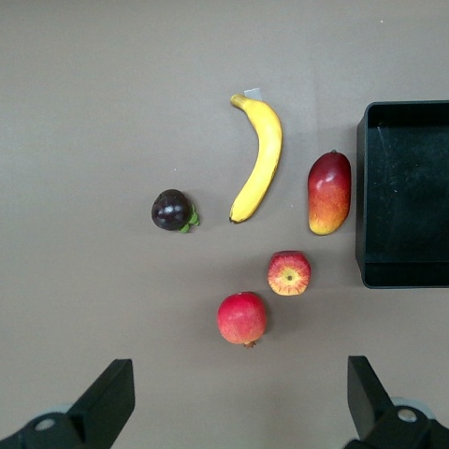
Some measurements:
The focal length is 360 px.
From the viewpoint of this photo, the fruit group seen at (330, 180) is 50.6 cm away.
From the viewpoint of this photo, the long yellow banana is 52.3 cm away.
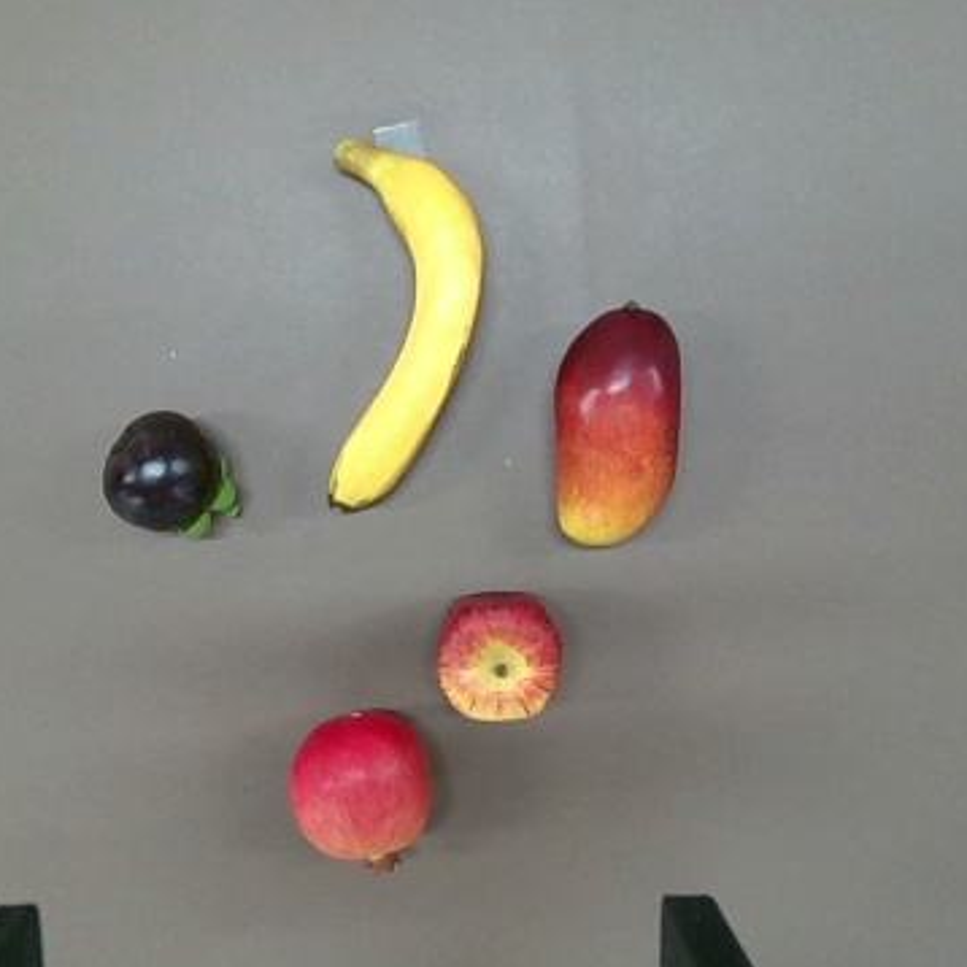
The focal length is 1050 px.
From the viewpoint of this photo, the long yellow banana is 52.4 cm away.
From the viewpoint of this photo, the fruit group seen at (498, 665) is 52.6 cm away.
